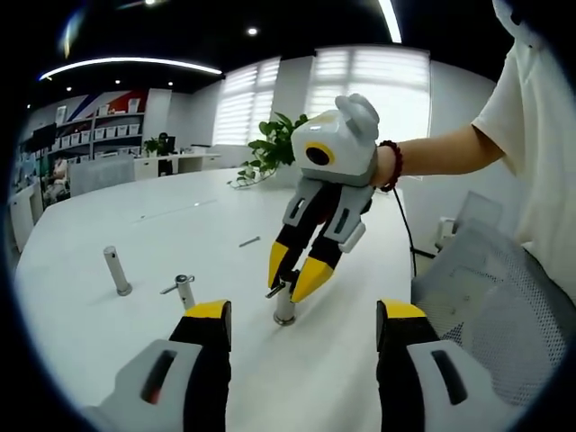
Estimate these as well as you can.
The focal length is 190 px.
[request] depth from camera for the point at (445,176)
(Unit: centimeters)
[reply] Somewhere near 172.9 cm.
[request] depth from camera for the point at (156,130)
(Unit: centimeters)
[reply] Somewhere near 342.3 cm.
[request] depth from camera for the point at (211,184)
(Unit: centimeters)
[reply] Somewhere near 75.9 cm.
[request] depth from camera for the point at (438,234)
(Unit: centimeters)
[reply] Somewhere near 148.3 cm.
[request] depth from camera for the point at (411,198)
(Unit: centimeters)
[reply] Somewhere near 202.0 cm.
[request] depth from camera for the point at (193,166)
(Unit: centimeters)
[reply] Somewhere near 291.8 cm.
